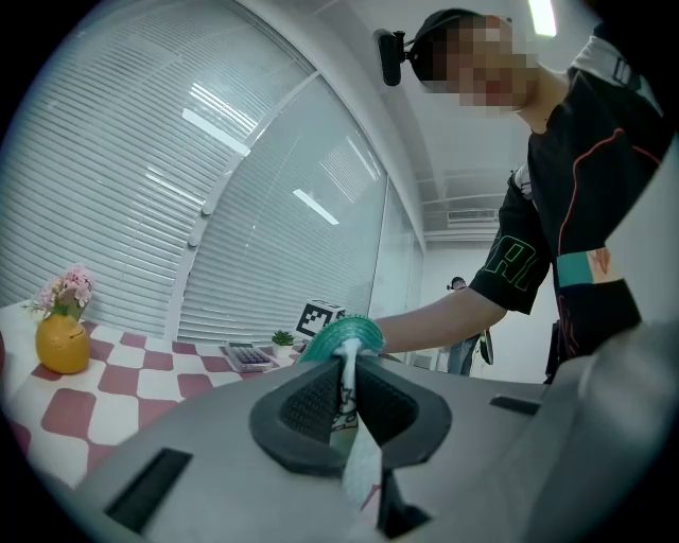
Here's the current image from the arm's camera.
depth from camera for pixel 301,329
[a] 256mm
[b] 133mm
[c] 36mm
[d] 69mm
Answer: a
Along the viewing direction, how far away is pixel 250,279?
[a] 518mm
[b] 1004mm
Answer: a
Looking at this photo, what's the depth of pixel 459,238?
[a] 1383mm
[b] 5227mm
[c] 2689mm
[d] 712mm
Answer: c
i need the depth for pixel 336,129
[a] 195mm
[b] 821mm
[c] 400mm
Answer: b
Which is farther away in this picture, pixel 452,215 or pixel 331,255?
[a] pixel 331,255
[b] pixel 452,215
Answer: b
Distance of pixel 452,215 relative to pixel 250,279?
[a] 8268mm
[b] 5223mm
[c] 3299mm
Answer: c
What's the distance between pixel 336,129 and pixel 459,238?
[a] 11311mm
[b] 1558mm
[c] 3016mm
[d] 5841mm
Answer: c
